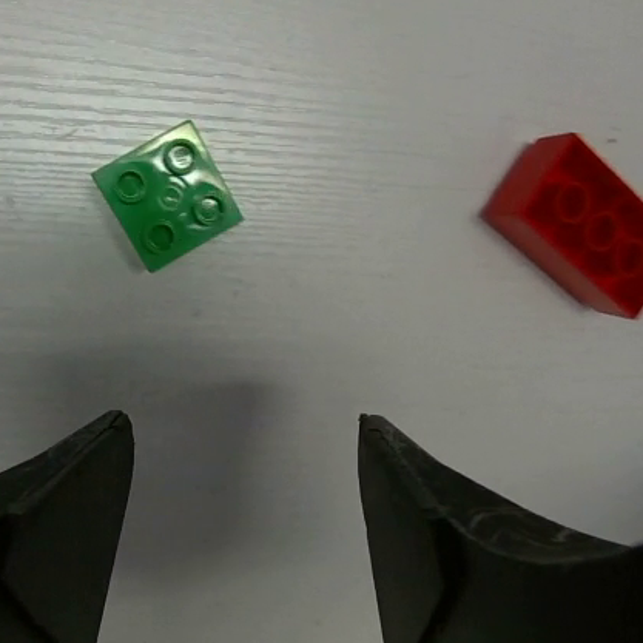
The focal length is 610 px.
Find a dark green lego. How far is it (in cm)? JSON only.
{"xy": [171, 201], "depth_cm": 16.9}
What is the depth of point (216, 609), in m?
0.225
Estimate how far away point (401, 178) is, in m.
0.202
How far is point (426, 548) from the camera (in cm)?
8.5
